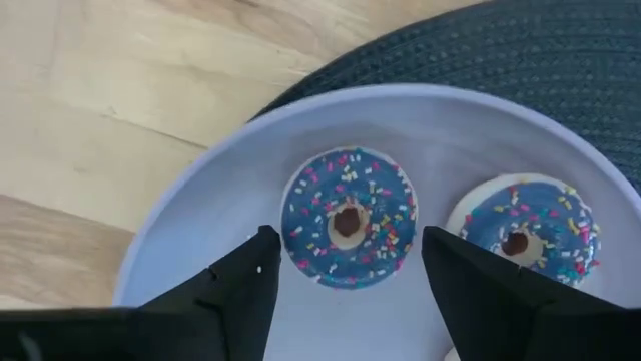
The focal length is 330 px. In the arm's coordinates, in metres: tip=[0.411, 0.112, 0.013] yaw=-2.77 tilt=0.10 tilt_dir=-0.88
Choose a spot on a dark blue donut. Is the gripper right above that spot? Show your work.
Dark blue donut: pixel (349, 218)
Where the gripper would land: (351, 237)
Gap right in the picture ≈ -0.002 m
Gap up in the picture ≈ 0.008 m
Picture right, in the arm's axes = (cos(yaw), sin(yaw)) = (cos(-2.77), sin(-2.77)) = (-0.932, -0.363)
Picture up, in the arm's axes = (-sin(yaw), cos(yaw)) = (0.363, -0.932)
Move = gap right × picture right + gap up × picture up = -0.002 × (-0.932, -0.363) + 0.008 × (0.363, -0.932) = (0.005, -0.007) m
Goal = tip + move = (0.411, 0.112) + (0.005, -0.007) = (0.416, 0.105) m
Length of the move = √(0.005² + (-0.007)²) = 0.009 m
Lined up (within 0.02 m)? 0.009 < 0.02, so yes
